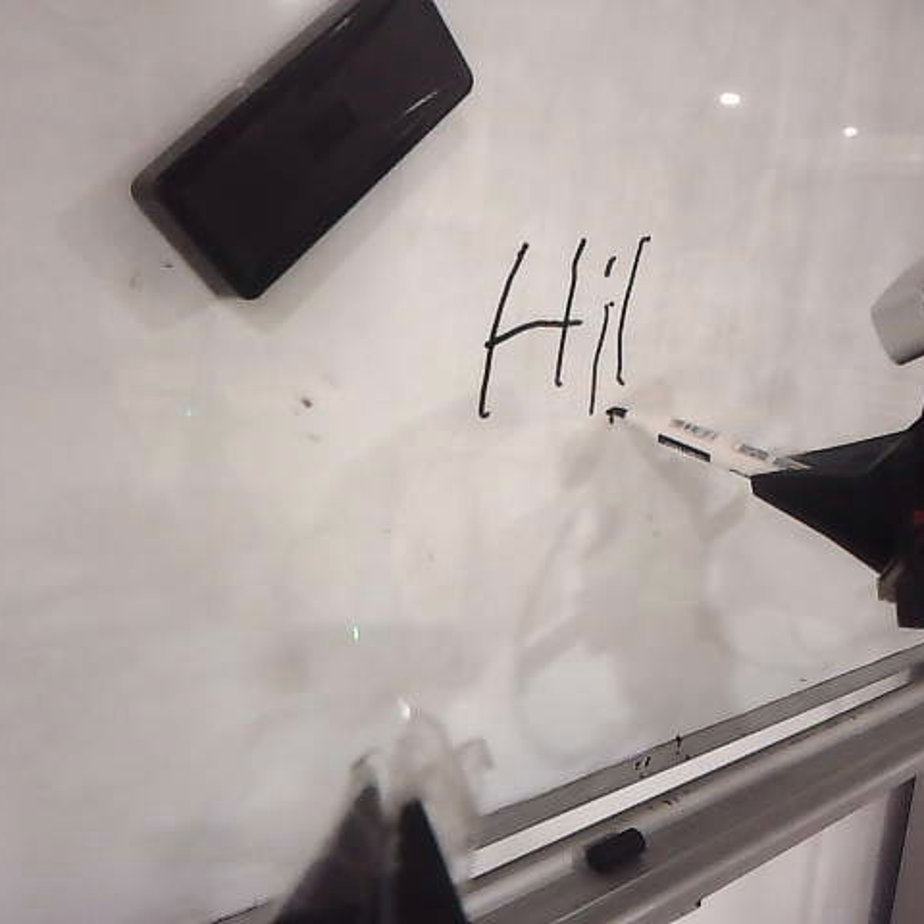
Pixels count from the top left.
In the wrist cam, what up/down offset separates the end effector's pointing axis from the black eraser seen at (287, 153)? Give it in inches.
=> up 1.1 in
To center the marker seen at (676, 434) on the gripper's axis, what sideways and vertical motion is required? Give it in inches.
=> right 4.4 in, down 4.7 in
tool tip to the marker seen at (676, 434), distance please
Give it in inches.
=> 14.4 in
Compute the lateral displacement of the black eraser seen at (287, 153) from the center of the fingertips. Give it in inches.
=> left 2.1 in
